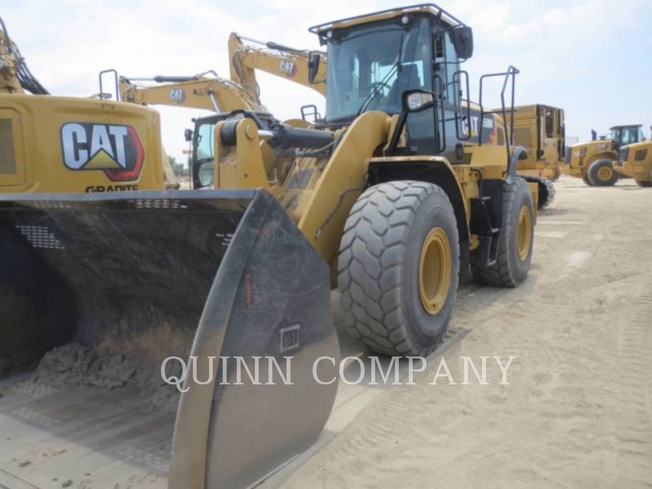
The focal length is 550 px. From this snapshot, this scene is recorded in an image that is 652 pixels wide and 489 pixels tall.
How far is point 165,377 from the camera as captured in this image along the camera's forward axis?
310cm

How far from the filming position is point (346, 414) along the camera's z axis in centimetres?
301

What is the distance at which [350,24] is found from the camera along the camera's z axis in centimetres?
499

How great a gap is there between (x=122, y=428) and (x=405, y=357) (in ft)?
5.92

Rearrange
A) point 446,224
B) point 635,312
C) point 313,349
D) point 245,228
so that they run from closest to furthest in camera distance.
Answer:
point 245,228, point 313,349, point 446,224, point 635,312

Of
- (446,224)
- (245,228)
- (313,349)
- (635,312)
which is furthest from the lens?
(635,312)

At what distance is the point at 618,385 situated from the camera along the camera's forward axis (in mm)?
3291

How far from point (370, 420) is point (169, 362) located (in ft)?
3.83

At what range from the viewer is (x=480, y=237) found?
18.1 ft

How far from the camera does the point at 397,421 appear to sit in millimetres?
2912

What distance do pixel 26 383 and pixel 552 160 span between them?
16.1m

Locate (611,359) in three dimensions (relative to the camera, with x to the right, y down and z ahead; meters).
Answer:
(1.92, 0.77, 3.71)

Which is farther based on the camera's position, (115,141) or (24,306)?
(115,141)

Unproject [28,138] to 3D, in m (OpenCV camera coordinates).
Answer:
(-2.35, -0.84, 4.36)

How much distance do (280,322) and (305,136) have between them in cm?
211

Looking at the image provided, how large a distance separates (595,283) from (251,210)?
493cm

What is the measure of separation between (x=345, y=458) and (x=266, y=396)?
61 centimetres

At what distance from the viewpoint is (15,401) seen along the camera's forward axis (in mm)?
3139

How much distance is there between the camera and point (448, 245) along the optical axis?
407 centimetres

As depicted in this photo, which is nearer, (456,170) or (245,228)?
(245,228)

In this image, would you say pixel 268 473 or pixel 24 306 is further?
pixel 24 306

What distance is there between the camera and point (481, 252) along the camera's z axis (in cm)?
552

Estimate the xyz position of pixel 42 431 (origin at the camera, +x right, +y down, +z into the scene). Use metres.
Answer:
(-1.44, 0.95, 2.81)
